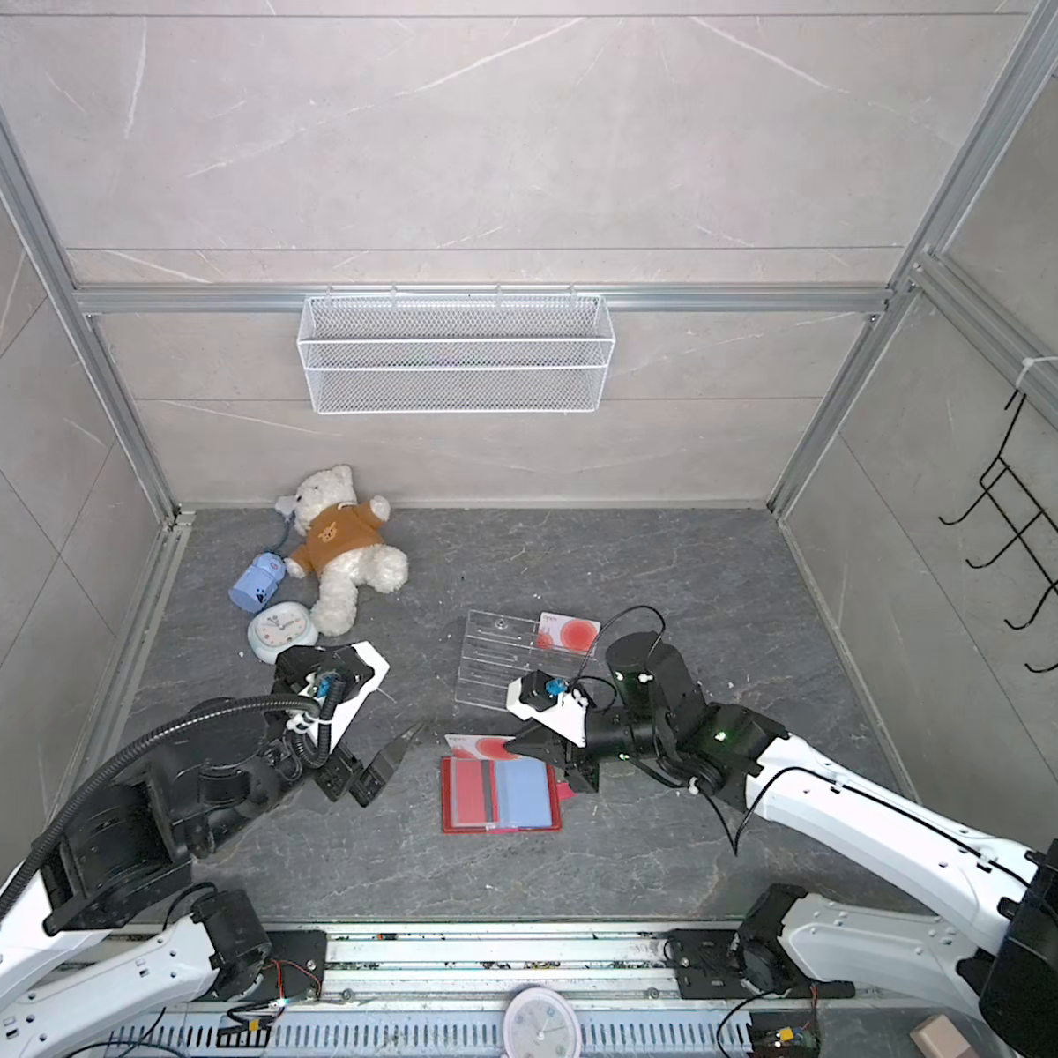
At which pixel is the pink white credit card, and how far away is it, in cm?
(555, 631), 93.7 cm
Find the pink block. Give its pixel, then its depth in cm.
(932, 1039), 68.7 cm
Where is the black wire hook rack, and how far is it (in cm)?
(1033, 525), 73.9 cm
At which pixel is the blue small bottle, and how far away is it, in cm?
(254, 589), 104.6 cm
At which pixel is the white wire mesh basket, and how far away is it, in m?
(401, 361), 0.902 m
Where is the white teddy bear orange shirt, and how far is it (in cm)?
(339, 540), 107.2 cm
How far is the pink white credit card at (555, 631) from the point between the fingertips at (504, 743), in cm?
24.2
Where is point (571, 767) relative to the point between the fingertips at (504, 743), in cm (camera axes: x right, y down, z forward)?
5.8, -0.3, -9.6
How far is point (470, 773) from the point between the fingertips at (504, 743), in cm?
18.3
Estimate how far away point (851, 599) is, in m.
1.103
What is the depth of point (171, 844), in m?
0.445
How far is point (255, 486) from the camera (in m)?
1.213
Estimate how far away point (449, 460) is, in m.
1.179
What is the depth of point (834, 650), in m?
1.084
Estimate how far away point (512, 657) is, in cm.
96.8
